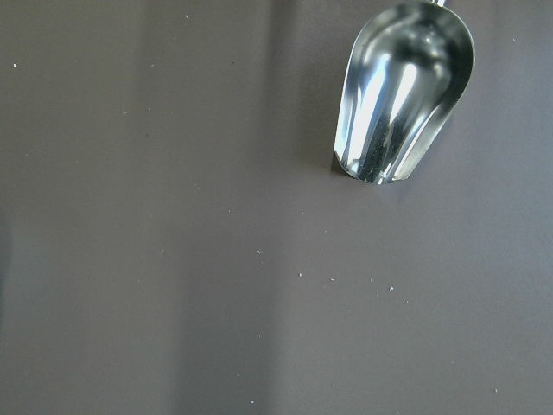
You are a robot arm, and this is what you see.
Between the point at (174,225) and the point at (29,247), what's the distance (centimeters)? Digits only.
14.3

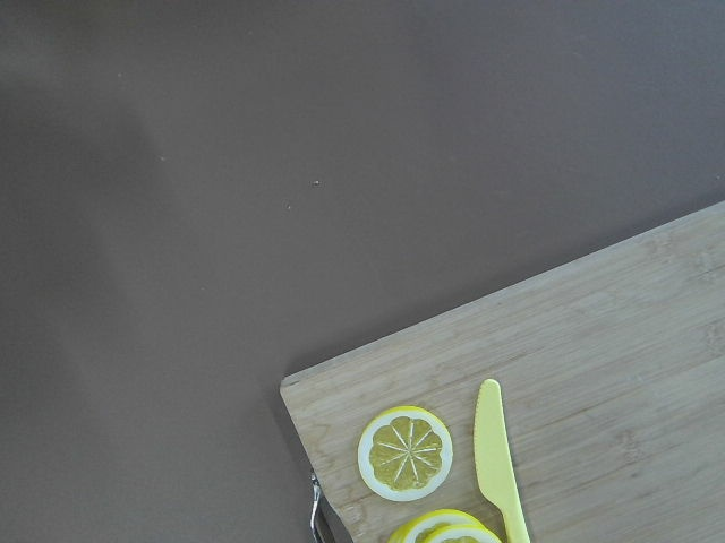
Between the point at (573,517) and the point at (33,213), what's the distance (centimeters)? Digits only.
37.8

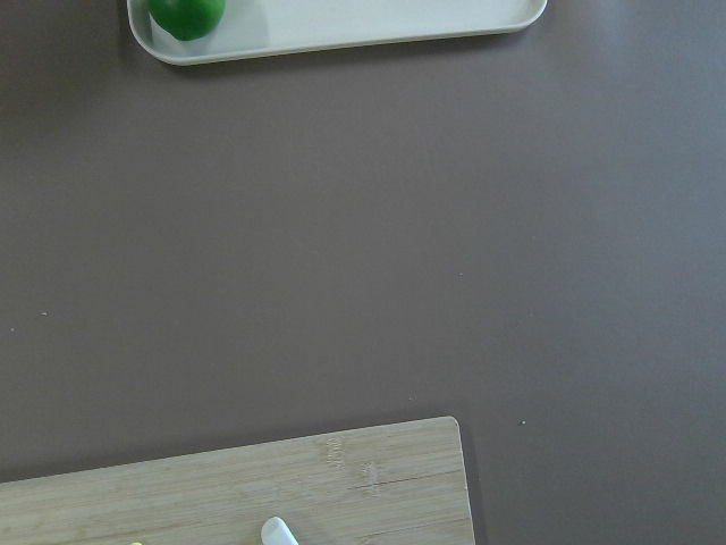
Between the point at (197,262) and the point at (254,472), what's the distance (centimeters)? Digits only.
14.3

